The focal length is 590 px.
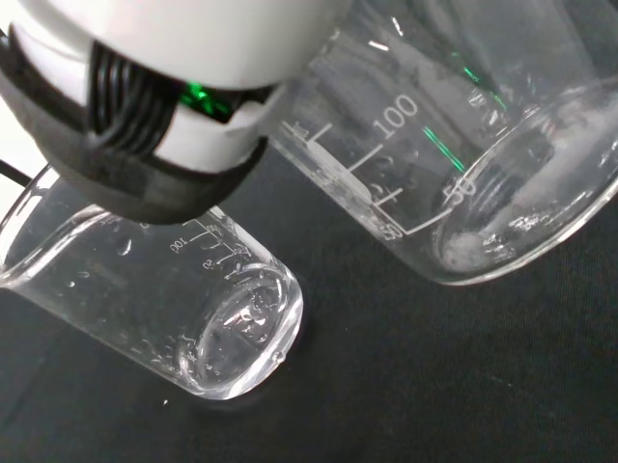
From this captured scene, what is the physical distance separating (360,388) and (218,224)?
7.5 centimetres

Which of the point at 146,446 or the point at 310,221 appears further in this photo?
the point at 310,221

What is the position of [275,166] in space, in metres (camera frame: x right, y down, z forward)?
(-0.020, -0.037, 0.324)

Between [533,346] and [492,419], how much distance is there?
0.079 feet

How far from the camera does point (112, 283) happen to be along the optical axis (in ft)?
0.62

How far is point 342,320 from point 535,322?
7.3cm

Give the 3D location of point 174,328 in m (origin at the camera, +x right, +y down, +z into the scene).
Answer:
(-0.048, 0.034, 0.208)

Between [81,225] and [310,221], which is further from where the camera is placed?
[310,221]

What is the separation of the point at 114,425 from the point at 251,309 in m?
0.10

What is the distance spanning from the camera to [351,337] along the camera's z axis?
21.6cm

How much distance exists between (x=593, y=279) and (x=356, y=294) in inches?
3.34

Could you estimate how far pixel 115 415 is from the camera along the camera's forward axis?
27.4 cm

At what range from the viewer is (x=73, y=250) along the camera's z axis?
180mm

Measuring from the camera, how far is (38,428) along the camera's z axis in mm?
308

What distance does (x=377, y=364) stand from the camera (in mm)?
201

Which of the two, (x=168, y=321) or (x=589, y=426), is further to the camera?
(x=168, y=321)

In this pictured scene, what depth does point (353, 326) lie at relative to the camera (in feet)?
0.71

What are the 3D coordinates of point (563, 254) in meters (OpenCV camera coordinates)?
(0.078, 0.007, 0.184)

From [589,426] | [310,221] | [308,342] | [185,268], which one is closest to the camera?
[589,426]

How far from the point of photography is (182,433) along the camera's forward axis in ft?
0.79

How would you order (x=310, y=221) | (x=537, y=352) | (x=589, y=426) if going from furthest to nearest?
(x=310, y=221) → (x=537, y=352) → (x=589, y=426)

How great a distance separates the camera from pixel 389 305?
214mm

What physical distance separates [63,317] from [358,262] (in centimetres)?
11.0
